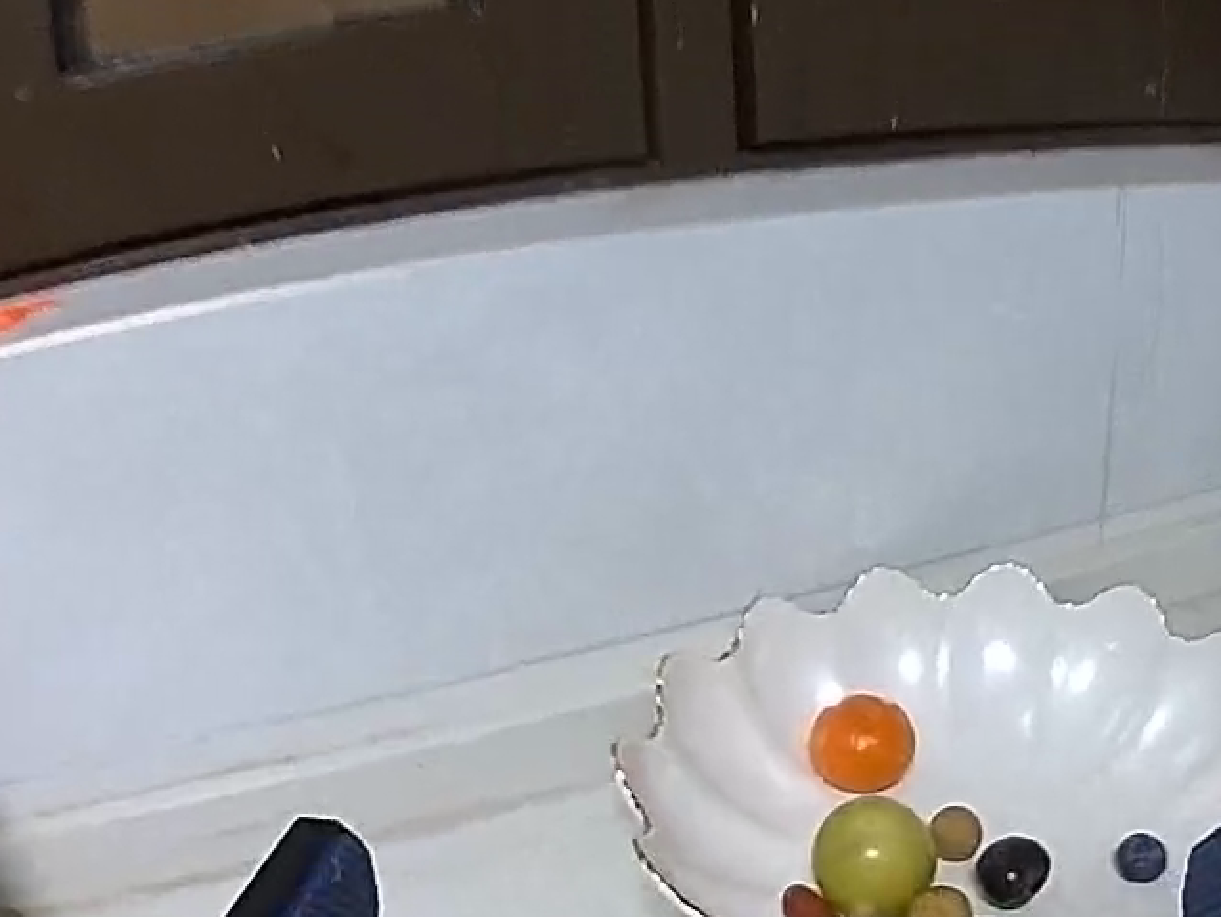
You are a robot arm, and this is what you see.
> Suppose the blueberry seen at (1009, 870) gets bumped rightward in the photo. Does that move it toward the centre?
No
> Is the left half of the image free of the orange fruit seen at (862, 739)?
Yes
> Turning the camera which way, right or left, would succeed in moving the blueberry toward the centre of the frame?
Right
